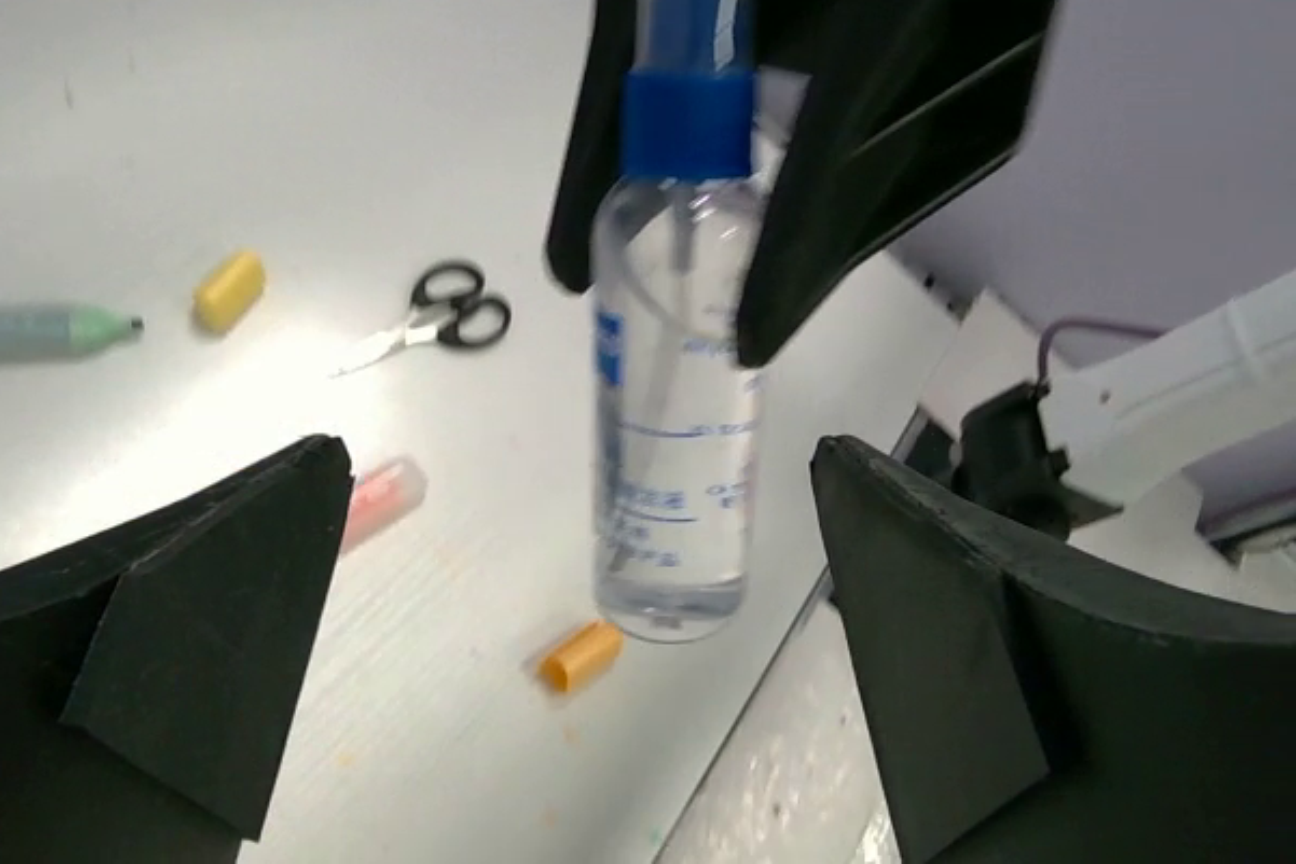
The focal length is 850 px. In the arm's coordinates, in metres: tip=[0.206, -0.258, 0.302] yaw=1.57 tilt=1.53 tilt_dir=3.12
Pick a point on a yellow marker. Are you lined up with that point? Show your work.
Yellow marker: pixel (229, 291)
Going straight down, the gripper lands at: (320, 756)
Gap right in the image: about -0.090 m
Gap up in the image: about 0.209 m
Image right, in the arm's axes = (cos(yaw), sin(yaw)) = (cos(1.57), sin(1.57)) = (0.001, 1.000)
Image up, in the arm's axes = (-sin(yaw), cos(yaw)) = (-1.000, 0.001)
Move = gap right * image right + gap up * image up = -0.090 * (0.001, 1.000) + 0.209 * (-1.000, 0.001) = (-0.209, -0.090) m
Target = tip + move = (0.206, -0.258) + (-0.209, -0.090) = (-0.003, -0.348) m
Distance to move = sqrt((-0.209)^2 + (-0.090)^2) = 0.228 m
Lined up (within 0.02 m)? 0.228 >= 0.02, so no
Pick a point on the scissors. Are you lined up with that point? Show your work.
Scissors: pixel (449, 294)
Going straight down, the gripper lands at: (320, 756)
Gap right in the image: about 0.026 m
Gap up in the image: about 0.260 m
Image right, in the arm's axes = (cos(yaw), sin(yaw)) = (cos(1.57), sin(1.57)) = (0.001, 1.000)
Image up, in the arm's axes = (-sin(yaw), cos(yaw)) = (-1.000, 0.001)
Move = gap right * image right + gap up * image up = 0.026 * (0.001, 1.000) + 0.260 * (-1.000, 0.001) = (-0.260, 0.026) m
Target = tip + move = (0.206, -0.258) + (-0.260, 0.026) = (-0.054, -0.232) m
Distance to move = sqrt((-0.260)^2 + 0.026^2) = 0.261 m
Lined up (within 0.02 m)? 0.261 >= 0.02, so no
